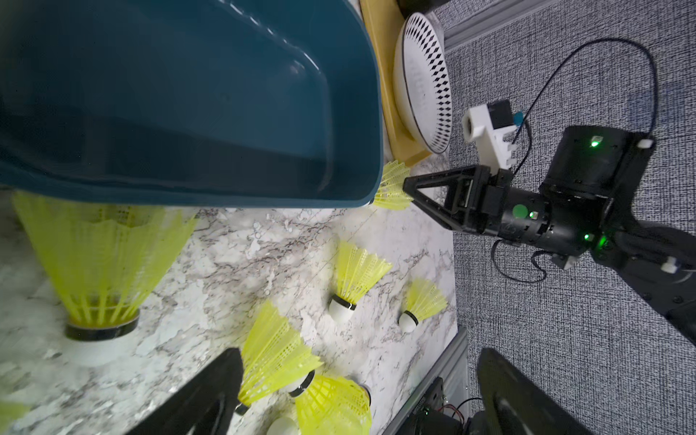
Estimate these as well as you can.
In real life, the shuttlecock seen at x=426, y=301 is about 6 cm long.
The distance from the camera to the shuttlecock seen at x=426, y=301 is 37 cm.
